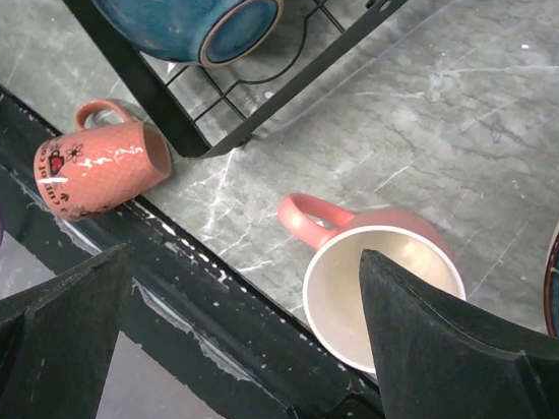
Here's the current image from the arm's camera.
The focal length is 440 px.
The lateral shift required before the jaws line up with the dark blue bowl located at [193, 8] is 2.9 cm to the left.
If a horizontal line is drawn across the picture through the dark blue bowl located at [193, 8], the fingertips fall below it.
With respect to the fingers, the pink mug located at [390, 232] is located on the right.
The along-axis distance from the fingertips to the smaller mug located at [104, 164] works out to 14.7 cm.
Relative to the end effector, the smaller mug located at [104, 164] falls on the left.
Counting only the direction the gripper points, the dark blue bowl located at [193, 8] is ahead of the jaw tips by 14.1 cm.
